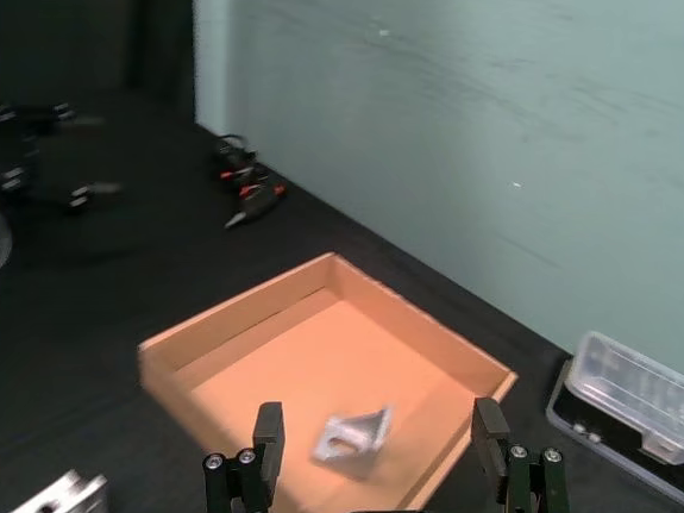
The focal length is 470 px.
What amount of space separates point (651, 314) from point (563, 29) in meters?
0.413

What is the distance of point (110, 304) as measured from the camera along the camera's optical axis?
390mm

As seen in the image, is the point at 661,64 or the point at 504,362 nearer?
the point at 504,362

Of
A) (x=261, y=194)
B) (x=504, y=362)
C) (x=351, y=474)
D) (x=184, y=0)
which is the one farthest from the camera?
(x=184, y=0)

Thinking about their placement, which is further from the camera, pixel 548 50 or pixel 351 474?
pixel 548 50

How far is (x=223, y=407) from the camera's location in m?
0.331

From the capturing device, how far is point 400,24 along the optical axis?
0.776 meters

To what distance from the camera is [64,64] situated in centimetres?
78.3

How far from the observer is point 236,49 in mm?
1056

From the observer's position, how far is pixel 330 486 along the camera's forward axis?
299mm

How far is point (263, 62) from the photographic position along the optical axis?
101.1 centimetres

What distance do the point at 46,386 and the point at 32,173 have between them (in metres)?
0.151

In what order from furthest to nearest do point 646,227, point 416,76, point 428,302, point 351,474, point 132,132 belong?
point 416,76, point 132,132, point 646,227, point 428,302, point 351,474

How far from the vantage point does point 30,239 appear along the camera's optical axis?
1.421 ft

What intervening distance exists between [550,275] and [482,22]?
0.398 metres

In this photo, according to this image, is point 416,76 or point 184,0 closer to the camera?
point 416,76

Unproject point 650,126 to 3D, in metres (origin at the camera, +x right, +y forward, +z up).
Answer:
(0.392, 0.590, 0.165)

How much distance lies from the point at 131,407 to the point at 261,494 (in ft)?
0.754

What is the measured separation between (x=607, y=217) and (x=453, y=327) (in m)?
0.347

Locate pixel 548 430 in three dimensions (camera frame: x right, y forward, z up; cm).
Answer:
(17.2, 38.5, -14.4)

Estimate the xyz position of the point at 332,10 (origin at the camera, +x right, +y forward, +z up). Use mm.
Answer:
(-17, 856, 452)

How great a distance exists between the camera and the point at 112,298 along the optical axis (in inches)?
15.59

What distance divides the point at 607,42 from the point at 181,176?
0.570 meters
